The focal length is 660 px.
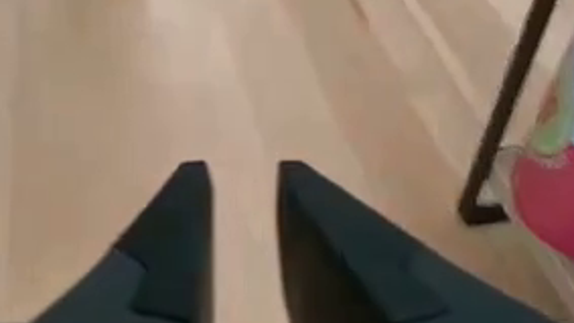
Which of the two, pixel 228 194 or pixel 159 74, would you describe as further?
pixel 159 74

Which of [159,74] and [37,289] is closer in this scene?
[37,289]

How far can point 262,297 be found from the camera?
311mm

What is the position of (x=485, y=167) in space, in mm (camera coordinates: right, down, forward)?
(91, 2, 330)

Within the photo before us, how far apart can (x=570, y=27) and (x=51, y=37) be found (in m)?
0.350

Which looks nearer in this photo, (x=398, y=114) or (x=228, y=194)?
(x=228, y=194)

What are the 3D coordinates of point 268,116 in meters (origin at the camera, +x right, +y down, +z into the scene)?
(-0.012, -0.027, 0.388)

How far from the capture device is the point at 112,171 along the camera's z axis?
350 millimetres

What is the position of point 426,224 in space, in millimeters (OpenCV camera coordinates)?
(68, 30, 349)

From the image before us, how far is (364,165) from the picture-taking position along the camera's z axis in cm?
37.0

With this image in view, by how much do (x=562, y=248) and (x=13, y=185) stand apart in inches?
10.16

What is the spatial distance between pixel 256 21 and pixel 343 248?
0.388 metres

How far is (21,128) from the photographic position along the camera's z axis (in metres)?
0.363

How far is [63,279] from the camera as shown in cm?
30.4

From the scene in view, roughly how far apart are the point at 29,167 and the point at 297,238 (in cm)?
29.0

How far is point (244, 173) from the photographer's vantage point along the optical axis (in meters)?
0.358

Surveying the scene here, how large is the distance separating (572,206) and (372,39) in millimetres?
211

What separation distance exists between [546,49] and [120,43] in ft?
0.909

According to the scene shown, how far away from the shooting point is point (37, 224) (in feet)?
1.056

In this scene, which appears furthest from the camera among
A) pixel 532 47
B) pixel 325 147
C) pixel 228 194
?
pixel 325 147

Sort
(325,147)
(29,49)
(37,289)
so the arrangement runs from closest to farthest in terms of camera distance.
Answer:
(37,289) < (325,147) < (29,49)

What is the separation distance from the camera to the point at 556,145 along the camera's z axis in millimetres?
260

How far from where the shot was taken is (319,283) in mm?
85
